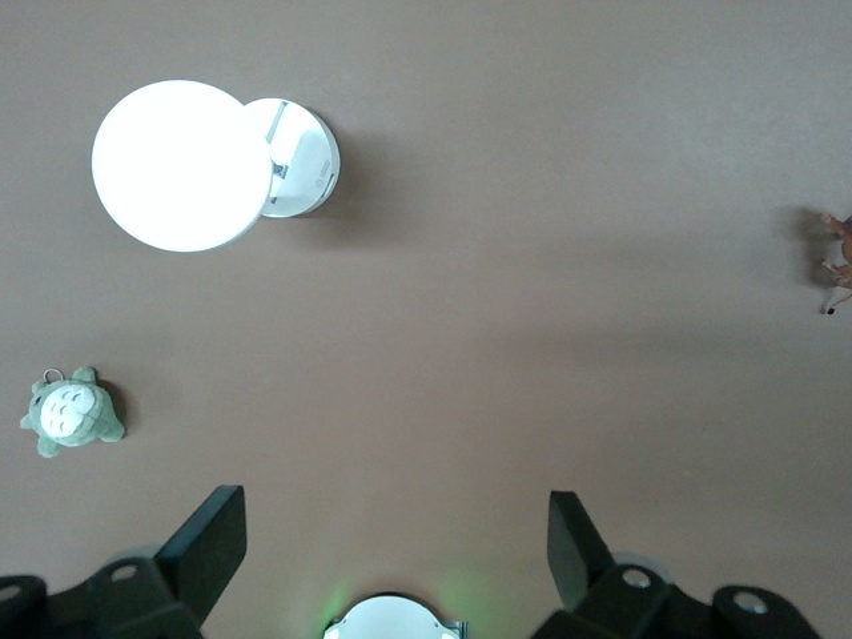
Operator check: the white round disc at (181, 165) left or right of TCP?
left
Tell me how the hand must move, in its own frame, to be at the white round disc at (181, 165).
15.9 cm to the left; 15.4 cm up; 19.8 cm forward
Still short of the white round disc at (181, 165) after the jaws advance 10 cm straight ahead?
yes
